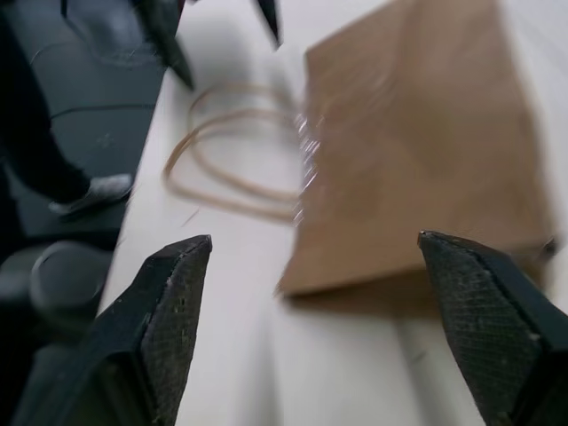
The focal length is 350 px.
Camera-to-point <110, 287> range? Tell me briefly. -> Roughly 18.2 cm.
Using depth, how far is point <249, 228> from point <223, 213>? Tell me briefly. -> 2.0 cm or so.
dist point <263, 239> to point <384, 340>? Answer in a sentence. -> My estimate is 8.3 cm.
